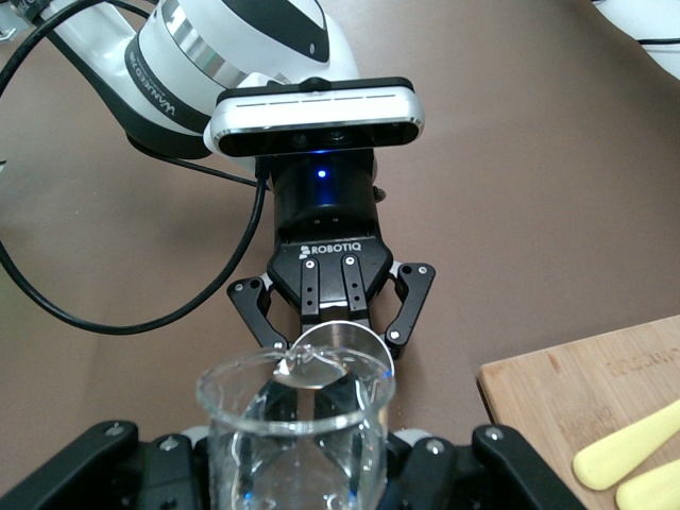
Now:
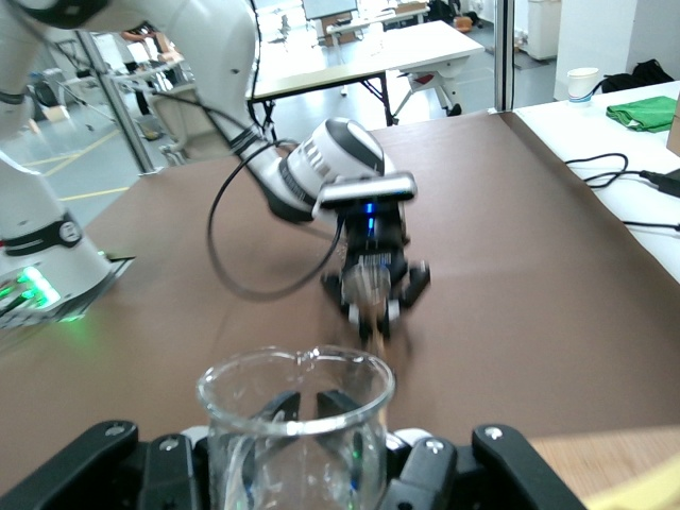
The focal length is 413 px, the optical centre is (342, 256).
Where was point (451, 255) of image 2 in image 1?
[429, 108]
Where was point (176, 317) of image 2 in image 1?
[82, 235]
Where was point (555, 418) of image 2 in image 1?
[597, 302]
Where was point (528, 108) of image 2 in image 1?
out of view
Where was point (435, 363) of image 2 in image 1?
[436, 253]
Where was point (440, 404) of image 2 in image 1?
[453, 304]
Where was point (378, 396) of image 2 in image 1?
moved
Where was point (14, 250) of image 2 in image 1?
out of view
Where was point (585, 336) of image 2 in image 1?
[615, 194]
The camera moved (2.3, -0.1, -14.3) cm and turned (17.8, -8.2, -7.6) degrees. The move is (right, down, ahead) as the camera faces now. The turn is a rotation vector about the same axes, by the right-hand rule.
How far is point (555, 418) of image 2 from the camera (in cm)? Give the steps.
Match in image 1: (597, 302)
Lens distortion: small
Corrected for the turn = (597, 302) rotated by (-17.8, 8.2, 7.6) degrees = (703, 503)
Shift in x = 703 − 555 = 148 px
Pixels from centre = 703 − 342 = 361 px
Depth = (focal length × move right − pixels from centre × move ahead) / shift = (413 × 2.3 − 361 × (-14.3)) / 148 = (949.9 − (-5162.3)) / 148 = 6112.2 / 148 = 41.3 cm
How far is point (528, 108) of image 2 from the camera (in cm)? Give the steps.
Match in image 1: out of view, so can't triangulate
Estimated depth ≈ 117.3 cm
